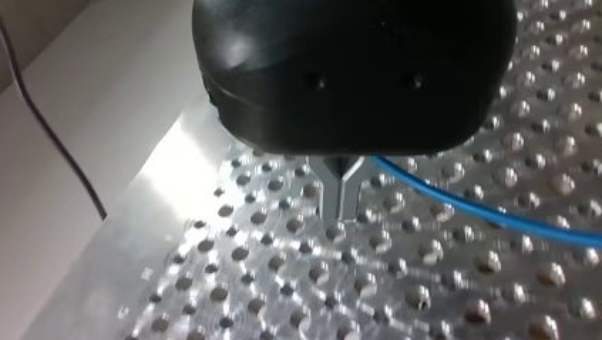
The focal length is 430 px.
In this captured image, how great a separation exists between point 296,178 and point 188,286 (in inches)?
2.78

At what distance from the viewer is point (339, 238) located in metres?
0.184

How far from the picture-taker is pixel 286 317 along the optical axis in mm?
168

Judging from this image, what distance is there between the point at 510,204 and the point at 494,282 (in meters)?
0.034

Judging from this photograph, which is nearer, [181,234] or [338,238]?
[338,238]

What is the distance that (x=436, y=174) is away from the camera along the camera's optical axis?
0.187 metres

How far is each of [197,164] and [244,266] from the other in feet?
0.254

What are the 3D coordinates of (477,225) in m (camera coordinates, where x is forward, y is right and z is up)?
(0.167, 0.068, -0.021)

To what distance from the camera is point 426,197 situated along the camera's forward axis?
7.16 inches

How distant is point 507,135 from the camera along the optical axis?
18.8 cm

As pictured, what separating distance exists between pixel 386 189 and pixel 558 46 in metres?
0.113

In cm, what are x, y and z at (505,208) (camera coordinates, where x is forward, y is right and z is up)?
(16.8, 7.9, -1.5)

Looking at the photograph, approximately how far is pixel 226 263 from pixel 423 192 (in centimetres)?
9.2

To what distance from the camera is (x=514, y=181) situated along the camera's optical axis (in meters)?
0.174

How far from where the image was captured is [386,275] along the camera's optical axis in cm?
16.6

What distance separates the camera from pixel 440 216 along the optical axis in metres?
0.175

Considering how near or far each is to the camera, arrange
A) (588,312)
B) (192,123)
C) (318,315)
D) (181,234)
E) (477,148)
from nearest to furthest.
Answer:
1. (588,312)
2. (318,315)
3. (477,148)
4. (181,234)
5. (192,123)

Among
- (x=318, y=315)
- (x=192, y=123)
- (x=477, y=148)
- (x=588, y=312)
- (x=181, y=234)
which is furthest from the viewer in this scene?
(x=192, y=123)

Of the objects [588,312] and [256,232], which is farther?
[256,232]

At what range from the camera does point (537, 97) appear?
196 millimetres

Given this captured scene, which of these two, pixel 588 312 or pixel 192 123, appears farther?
pixel 192 123

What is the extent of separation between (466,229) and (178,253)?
130 mm

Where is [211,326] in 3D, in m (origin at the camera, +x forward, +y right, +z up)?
(0.176, -0.037, -0.064)
